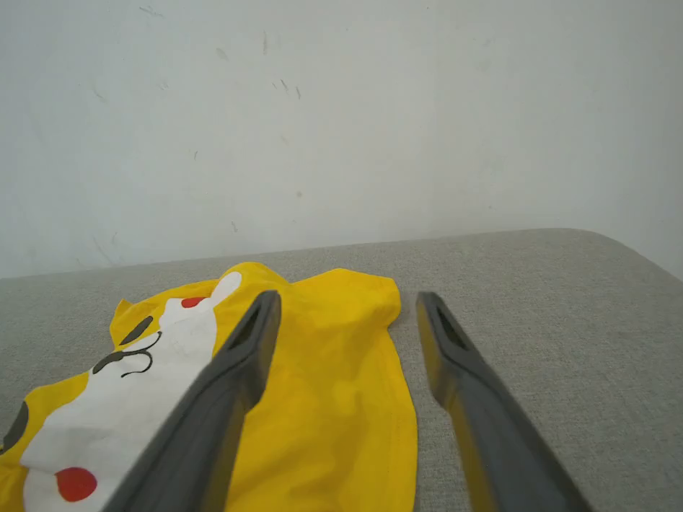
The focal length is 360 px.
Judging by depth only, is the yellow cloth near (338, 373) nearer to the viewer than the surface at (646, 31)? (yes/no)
Yes

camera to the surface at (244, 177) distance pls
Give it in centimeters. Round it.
~58 centimeters

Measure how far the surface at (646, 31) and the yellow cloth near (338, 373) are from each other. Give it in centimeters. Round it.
~61 centimeters

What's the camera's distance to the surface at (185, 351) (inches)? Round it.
~8 inches

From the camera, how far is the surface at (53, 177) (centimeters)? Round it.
~59 centimeters

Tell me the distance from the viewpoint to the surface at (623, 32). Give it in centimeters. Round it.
~46 centimeters

